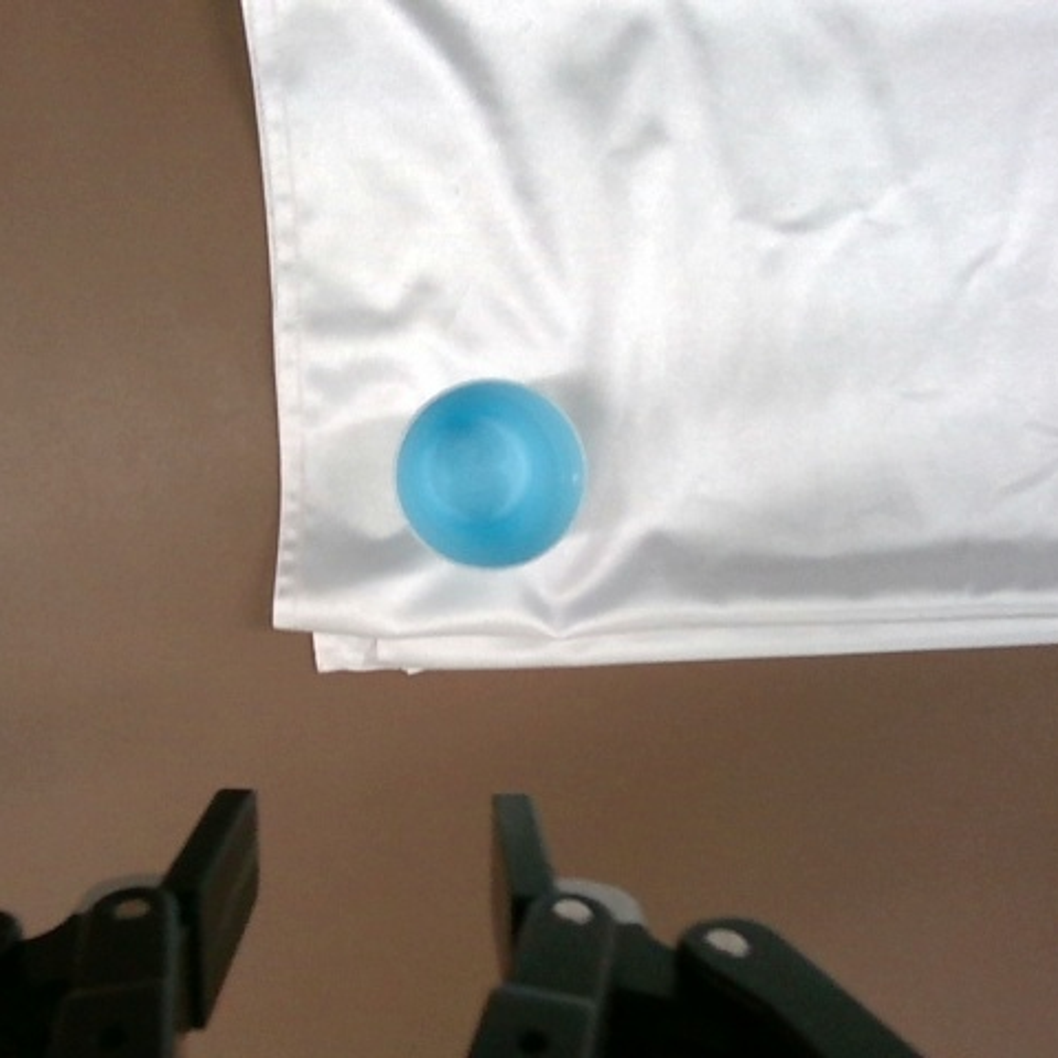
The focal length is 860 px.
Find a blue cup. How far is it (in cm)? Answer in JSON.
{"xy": [490, 474], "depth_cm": 39.0}
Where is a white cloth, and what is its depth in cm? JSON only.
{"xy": [799, 243], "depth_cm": 40.5}
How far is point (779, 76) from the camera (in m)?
0.393
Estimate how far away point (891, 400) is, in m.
0.414
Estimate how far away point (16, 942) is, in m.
0.111
